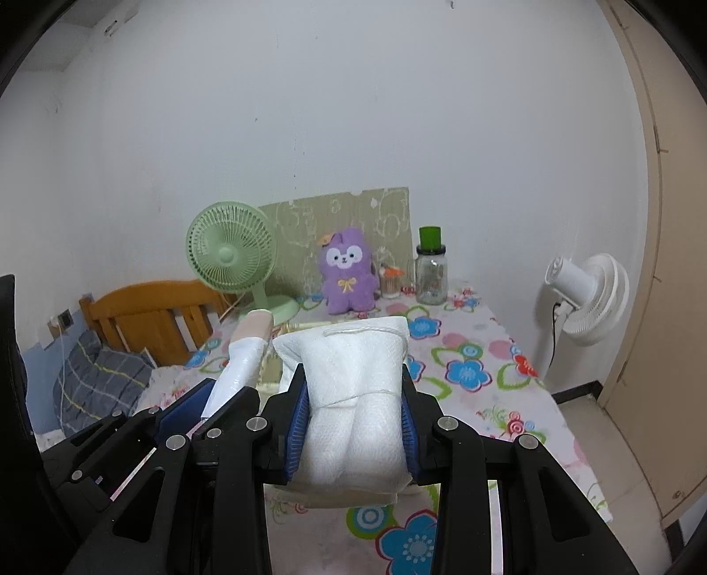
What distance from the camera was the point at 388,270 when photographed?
0.696 m

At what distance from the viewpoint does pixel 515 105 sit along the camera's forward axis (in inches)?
20.99

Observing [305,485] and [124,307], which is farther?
[124,307]

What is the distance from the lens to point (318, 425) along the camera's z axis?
91 mm

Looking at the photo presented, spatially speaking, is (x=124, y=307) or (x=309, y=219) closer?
(x=309, y=219)

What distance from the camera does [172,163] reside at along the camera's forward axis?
2.136 feet

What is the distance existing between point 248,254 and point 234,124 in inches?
16.92

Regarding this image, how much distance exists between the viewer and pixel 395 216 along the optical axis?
0.719 meters

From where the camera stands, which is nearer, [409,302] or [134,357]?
[409,302]

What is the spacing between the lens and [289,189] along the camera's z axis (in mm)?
697

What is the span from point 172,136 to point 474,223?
983 millimetres

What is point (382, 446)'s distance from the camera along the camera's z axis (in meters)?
0.079

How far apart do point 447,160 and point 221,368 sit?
0.765 m

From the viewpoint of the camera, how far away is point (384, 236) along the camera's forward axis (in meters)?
0.744

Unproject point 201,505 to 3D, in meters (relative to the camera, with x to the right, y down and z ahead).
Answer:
(-0.044, 0.060, 0.054)

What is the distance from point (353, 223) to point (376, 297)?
0.704 feet

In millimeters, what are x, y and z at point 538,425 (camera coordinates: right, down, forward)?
(266, 174, 290)
